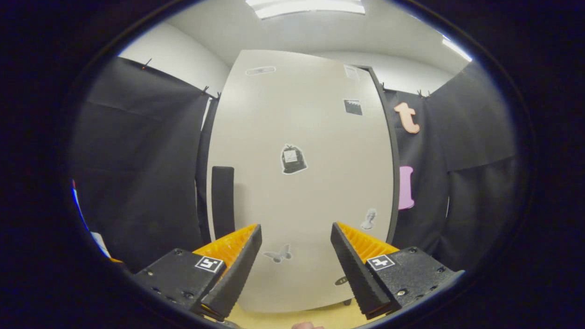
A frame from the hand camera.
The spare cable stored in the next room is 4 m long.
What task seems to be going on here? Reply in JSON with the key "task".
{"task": "moving a gripper toward a large pale panel, perhaps to open it"}

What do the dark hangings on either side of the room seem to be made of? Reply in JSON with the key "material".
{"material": "fabric"}

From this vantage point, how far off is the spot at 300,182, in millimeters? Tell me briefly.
Close to 236 mm.

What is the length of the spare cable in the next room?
4 m

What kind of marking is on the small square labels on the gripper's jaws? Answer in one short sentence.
They have a black-and-white pattern like a fiducial marker.

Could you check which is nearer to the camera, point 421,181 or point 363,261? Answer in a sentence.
Pretty sure it's point 363,261.

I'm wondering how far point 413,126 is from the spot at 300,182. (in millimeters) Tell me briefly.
Straight line: 993 mm.

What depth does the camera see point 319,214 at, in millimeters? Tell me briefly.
Roughly 233 mm.

